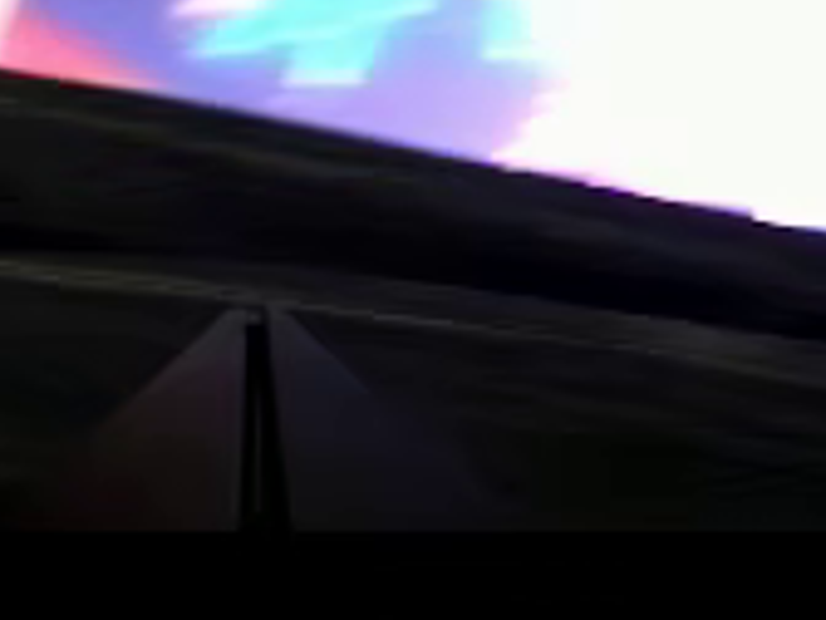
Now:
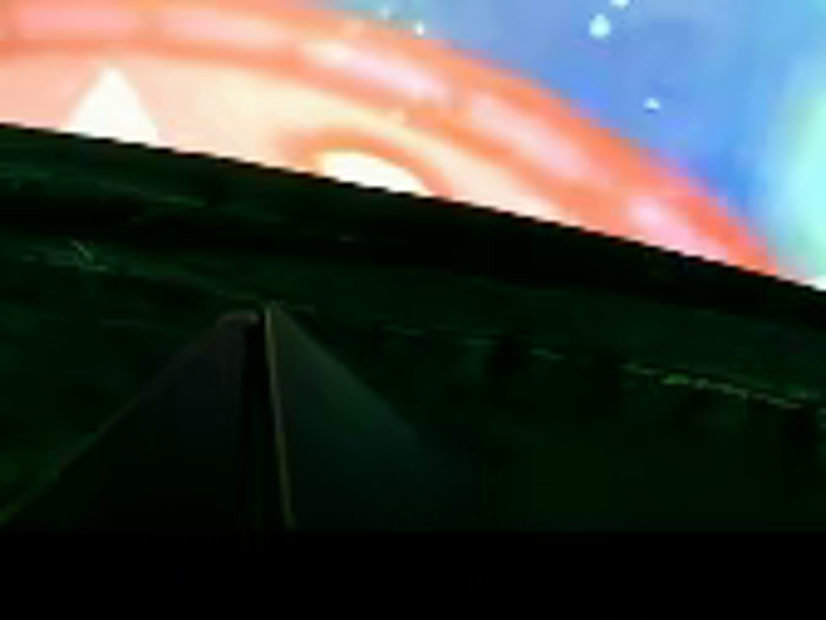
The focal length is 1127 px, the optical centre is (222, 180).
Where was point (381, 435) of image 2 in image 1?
on the gripper
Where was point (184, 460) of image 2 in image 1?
on the gripper
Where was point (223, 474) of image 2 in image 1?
on the gripper
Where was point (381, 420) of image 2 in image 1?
on the gripper
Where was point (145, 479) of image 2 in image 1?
on the gripper
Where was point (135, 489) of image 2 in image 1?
on the gripper
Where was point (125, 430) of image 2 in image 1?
on the gripper
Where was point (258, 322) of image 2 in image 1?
on the gripper
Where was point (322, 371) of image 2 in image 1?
on the gripper
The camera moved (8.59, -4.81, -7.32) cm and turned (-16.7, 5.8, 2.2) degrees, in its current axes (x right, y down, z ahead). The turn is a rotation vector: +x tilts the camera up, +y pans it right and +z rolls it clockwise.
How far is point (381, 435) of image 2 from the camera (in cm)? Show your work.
Same point in image 1: it moves with the camera, so can't triangulate
Depth: about 12.0 cm
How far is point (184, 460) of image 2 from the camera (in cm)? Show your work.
Same point in image 1: it moves with the camera, so can't triangulate
Depth: about 11.5 cm
